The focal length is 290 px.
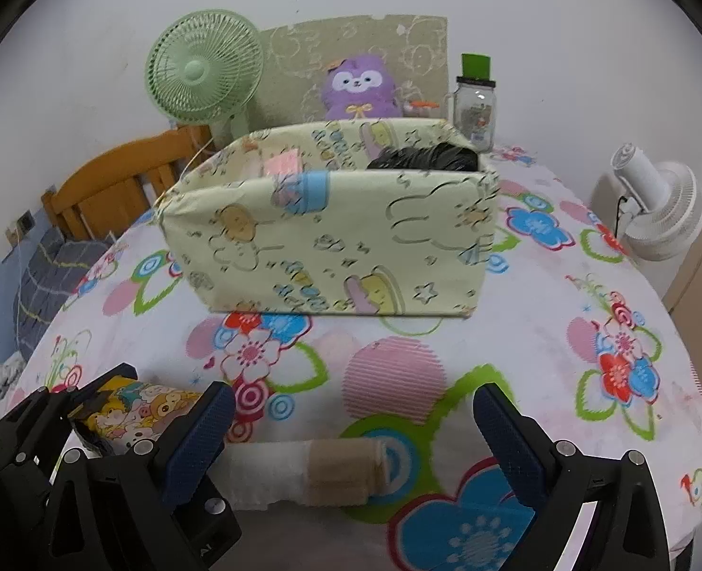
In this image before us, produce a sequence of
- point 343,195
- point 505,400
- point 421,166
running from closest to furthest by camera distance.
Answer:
point 505,400 < point 343,195 < point 421,166

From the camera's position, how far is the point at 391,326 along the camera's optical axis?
187mm

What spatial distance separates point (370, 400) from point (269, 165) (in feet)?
0.76

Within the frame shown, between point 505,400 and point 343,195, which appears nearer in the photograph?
point 505,400

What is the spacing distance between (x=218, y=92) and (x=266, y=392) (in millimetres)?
456

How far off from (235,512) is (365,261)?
152mm

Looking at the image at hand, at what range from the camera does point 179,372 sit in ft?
0.56

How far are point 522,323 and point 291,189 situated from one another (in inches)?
6.63

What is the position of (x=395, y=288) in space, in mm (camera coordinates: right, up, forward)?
(26, -1, 171)

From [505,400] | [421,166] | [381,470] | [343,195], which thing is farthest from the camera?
[421,166]

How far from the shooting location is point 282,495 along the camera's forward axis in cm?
10.5

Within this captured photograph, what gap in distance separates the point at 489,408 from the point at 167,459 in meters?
0.11

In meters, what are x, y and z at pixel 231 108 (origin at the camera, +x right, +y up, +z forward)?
(-0.203, 0.305, 0.402)

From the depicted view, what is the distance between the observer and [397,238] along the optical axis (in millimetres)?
146

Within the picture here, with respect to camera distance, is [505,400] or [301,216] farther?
[301,216]

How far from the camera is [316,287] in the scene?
176mm

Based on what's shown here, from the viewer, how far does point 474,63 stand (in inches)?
14.07

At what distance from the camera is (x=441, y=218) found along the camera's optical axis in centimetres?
13.5

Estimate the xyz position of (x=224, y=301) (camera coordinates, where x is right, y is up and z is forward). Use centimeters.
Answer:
(-9.0, -1.0, 19.4)

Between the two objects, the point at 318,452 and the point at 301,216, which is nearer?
the point at 318,452

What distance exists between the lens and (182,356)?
0.599 ft

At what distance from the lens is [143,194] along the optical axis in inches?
28.13

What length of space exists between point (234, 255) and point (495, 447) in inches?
6.40
